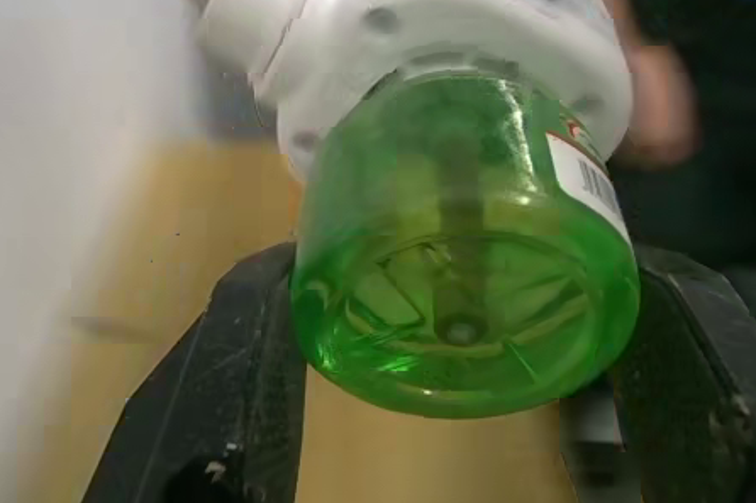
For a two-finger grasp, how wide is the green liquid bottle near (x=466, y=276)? 38 millimetres
